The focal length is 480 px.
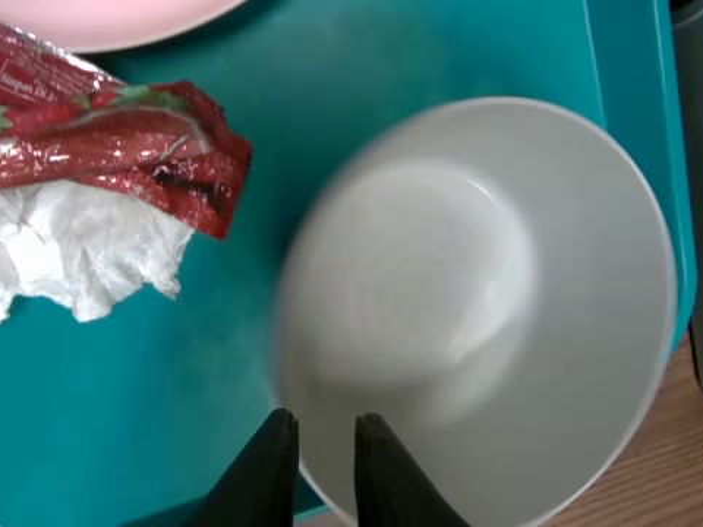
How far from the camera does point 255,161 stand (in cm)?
15.8

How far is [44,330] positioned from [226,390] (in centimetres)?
6.8

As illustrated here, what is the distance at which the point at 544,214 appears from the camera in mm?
157

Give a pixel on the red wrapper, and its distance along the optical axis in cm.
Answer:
(49, 125), 10.9 cm

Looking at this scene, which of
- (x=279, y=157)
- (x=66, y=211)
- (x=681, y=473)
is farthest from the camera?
(x=681, y=473)

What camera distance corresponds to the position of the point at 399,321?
0.561 ft

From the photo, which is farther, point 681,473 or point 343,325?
point 681,473

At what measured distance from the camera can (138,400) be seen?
0.175m

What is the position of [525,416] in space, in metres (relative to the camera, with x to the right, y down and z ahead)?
(0.057, 0.051, 0.159)

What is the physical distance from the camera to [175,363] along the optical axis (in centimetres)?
17.3

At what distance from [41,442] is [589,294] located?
0.671ft

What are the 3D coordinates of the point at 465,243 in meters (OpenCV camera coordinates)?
(0.039, -0.007, 0.167)

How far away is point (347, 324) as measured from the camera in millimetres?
167

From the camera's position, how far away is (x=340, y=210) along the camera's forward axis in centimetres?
15.8

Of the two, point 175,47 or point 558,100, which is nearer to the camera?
point 175,47

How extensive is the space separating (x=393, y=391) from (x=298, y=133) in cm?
9.5

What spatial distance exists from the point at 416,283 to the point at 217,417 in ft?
0.303

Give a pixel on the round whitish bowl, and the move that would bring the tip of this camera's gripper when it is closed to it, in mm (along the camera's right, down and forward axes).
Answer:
[488, 278], offset (54, -29, 76)

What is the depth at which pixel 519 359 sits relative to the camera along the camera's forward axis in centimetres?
16.9
